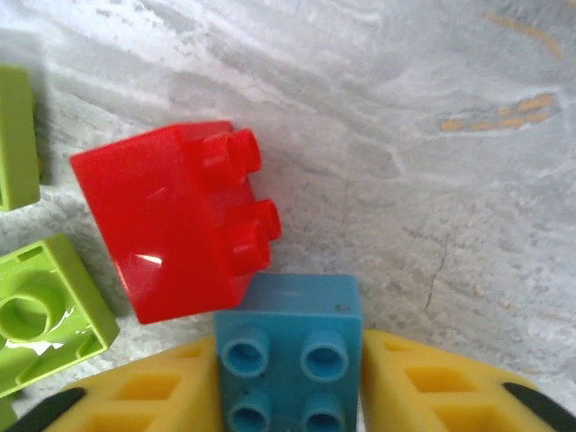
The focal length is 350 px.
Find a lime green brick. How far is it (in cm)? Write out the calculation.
Pixel: (57, 319)
Edges: (10, 254), (62, 368)
Span in pixels = sqrt((62 - 10)^2 + (368 - 254)^2) = 125 px
Physical span ≈ 3.1 cm
Distance from the camera = focal length * physical span / span in pixels = 350 * 3.1 / 125 = 8.7 cm
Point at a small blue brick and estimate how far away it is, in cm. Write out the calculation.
Pixel: (291, 342)
Edges: (218, 352), (360, 352)
Span in pixels = 360 - 218 = 142 px
Physical span ≈ 2.9 cm
Distance from the camera = focal length * physical span / span in pixels = 350 * 2.9 / 142 = 7.1 cm
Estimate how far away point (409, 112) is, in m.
0.08
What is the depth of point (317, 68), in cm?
7.6
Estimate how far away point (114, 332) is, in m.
0.09
